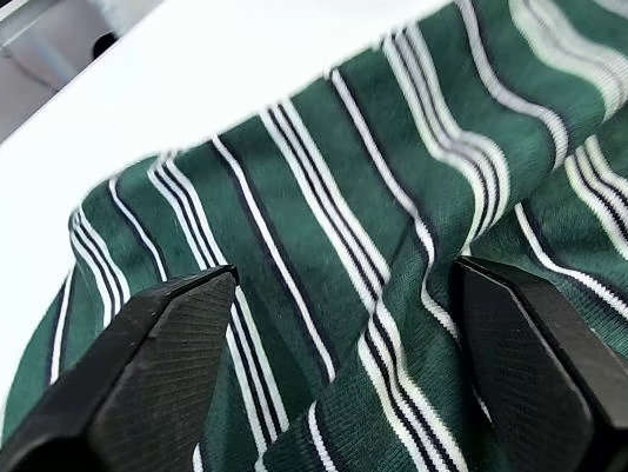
So how far away from us is the point at [395, 208] in this picture?
Answer: 11.0 cm
From this vantage point, how far off is the striped cloth at [406, 178]?
Answer: 11.4 cm
Camera distance of the point at [271, 200]?
Answer: 12.1 cm
Depth reading at the point at [295, 274]?
Answer: 10.9 cm
depth check: the point at [530, 79] beyond the point at [503, 440]?
Answer: yes
Let me know the depth of the point at [299, 140].
Answer: 13.1 cm
Taking depth into account, what's the distance between the striped cloth at [406, 178] and the point at [299, 140]?
Answer: 4.2 cm
